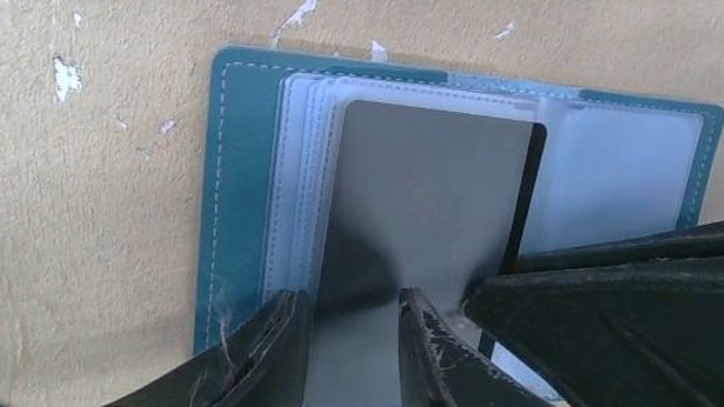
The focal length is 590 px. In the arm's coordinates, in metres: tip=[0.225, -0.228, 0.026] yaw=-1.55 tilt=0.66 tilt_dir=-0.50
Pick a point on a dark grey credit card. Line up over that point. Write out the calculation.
Dark grey credit card: pixel (425, 182)
Spot straight below the gripper: (334, 280)
Error right in the image ≈ 0.025 m
Error up in the image ≈ 0.025 m
Image right, in the arm's axes = (cos(yaw), sin(yaw)) = (cos(-1.55), sin(-1.55)) = (0.021, -1.000)
Image up, in the arm's axes = (-sin(yaw), cos(yaw)) = (1.000, 0.021)
Move = error right · image right + error up · image up = 0.025 · (0.021, -1.000) + 0.025 · (1.000, 0.021) = (0.026, -0.024) m
Goal = tip + move = (0.225, -0.228) + (0.026, -0.024) = (0.251, -0.252) m
Distance to move = √(0.026² + (-0.024)²) = 0.035 m
Lined up already (within 0.02 m)? 0.035 ≥ 0.02, so no
